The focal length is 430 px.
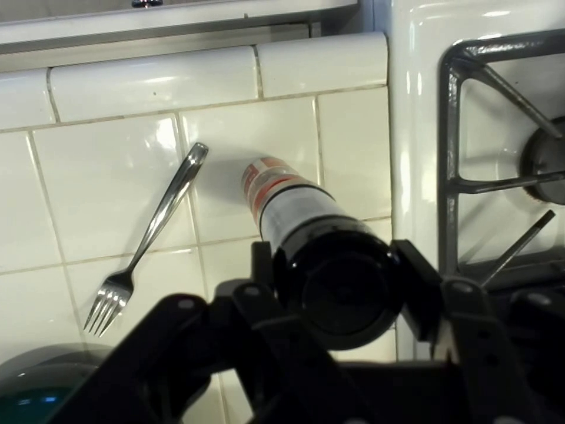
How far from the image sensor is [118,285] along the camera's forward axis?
0.348 m

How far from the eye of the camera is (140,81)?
322mm

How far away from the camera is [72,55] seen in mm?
365

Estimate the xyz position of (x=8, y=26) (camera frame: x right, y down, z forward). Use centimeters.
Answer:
(-22.5, -15.3, 34.2)

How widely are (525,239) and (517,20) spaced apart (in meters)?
0.185

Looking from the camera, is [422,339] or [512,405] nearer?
[512,405]

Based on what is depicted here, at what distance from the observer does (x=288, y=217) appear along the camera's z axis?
0.184 meters

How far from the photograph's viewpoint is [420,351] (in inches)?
16.82

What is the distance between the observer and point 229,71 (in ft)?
1.088

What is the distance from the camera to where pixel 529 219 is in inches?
17.55

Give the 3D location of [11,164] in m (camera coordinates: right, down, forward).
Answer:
(-0.208, -0.037, 0.319)

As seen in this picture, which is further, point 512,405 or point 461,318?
point 461,318

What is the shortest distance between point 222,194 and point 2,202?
0.172 meters

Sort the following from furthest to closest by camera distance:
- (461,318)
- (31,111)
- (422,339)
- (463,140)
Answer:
(463,140)
(31,111)
(422,339)
(461,318)

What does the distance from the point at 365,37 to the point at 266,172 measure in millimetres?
148

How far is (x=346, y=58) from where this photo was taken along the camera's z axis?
0.345 meters

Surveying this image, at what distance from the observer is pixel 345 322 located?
151mm

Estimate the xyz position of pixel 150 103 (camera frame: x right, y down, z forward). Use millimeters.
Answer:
(-102, -83, 327)

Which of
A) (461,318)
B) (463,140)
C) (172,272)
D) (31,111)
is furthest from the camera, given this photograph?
(463,140)

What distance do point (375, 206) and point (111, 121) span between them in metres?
0.228

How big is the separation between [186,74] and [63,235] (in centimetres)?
16.2

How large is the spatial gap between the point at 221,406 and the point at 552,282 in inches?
13.21

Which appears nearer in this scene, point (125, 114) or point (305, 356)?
point (305, 356)
